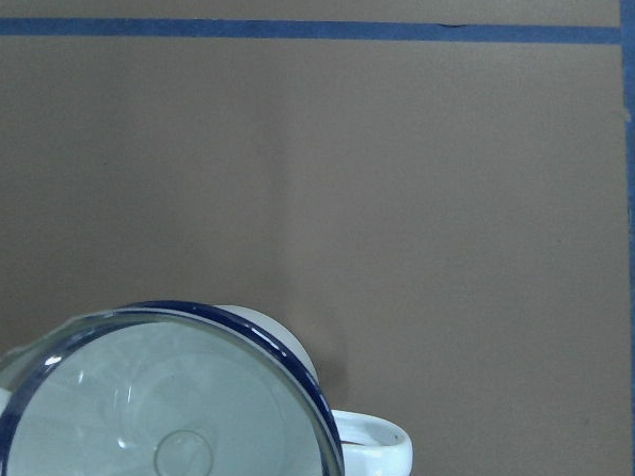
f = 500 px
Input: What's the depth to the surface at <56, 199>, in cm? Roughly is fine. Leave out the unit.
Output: 26
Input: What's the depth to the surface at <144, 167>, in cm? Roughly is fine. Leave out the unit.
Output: 26
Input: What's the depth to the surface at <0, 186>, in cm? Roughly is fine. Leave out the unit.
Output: 26
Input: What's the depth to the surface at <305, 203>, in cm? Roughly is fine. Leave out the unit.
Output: 26
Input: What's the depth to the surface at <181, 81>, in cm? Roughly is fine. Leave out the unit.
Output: 26
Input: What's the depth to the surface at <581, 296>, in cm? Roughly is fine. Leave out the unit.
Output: 25
